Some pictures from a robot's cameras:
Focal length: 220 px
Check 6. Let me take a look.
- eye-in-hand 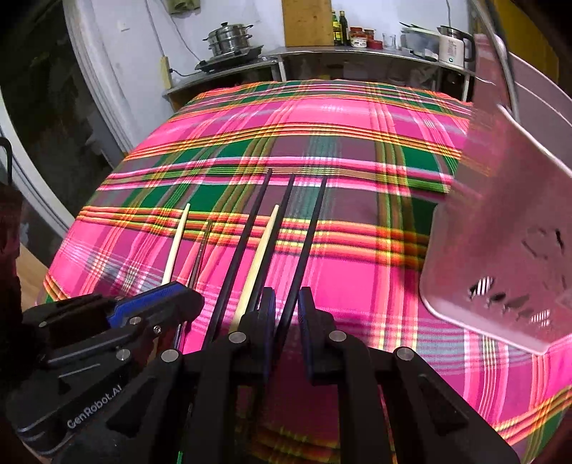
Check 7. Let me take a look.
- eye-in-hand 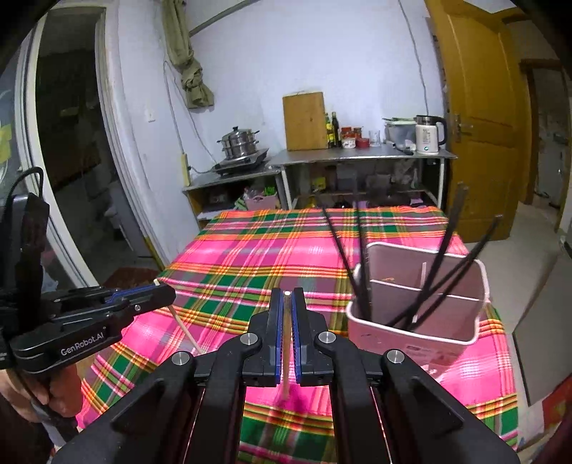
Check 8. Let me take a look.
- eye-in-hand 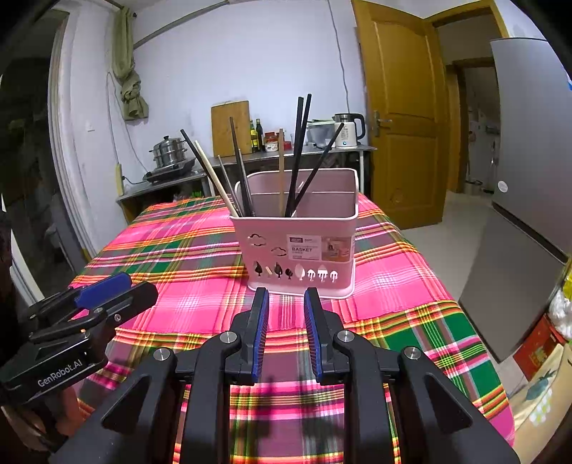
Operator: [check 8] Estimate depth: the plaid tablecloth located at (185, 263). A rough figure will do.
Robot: 37 cm
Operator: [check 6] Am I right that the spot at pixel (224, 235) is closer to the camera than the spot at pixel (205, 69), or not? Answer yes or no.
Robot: Yes
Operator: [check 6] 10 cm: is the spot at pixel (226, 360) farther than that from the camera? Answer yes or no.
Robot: No
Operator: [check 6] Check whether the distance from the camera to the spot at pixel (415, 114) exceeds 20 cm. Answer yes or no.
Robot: Yes
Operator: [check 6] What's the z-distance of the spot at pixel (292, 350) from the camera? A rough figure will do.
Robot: 11 cm
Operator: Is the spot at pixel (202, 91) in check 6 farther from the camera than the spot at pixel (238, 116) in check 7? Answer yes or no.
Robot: No
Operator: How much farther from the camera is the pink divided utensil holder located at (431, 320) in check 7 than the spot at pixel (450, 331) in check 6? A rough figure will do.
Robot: 10 cm
